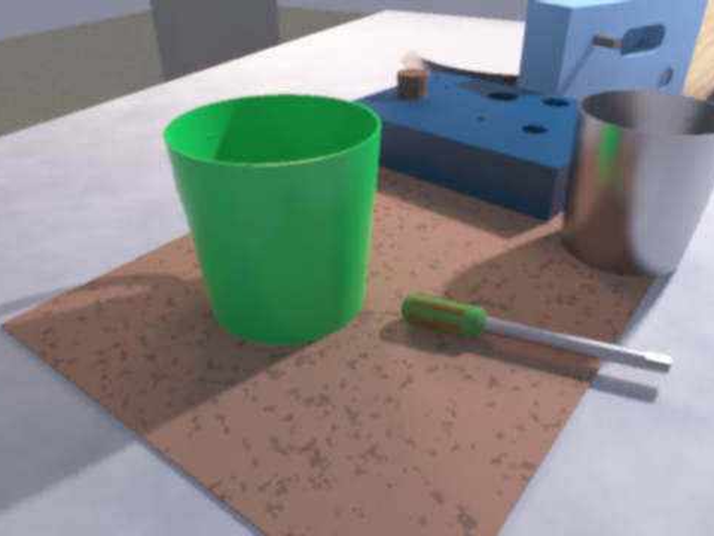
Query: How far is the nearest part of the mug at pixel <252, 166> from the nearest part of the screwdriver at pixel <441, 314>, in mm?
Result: 22
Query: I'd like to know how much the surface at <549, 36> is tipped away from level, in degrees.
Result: 90
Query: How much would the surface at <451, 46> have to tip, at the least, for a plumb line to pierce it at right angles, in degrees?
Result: 14
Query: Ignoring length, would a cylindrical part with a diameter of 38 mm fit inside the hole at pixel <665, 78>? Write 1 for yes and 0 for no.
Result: 0
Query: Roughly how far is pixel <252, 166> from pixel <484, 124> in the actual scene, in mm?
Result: 259
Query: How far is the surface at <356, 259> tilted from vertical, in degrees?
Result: 6
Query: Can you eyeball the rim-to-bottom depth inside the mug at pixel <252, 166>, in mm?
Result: 88
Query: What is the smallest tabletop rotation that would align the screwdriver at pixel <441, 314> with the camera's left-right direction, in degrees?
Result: 22
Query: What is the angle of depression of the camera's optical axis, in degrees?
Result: 33
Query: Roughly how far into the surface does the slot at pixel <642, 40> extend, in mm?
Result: 24
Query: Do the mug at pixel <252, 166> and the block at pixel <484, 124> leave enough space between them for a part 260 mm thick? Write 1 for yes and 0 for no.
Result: 0
